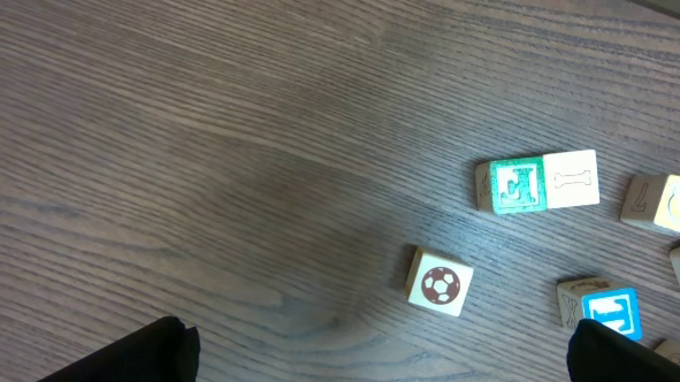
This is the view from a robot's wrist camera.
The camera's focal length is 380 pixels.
the ball-marked cube @ column 438, row 281 approach-axis distance ahead of gripper:
4.0in
the ball-marked cube @ column 438, row 281 lateral offset from jaws:
1.6in right
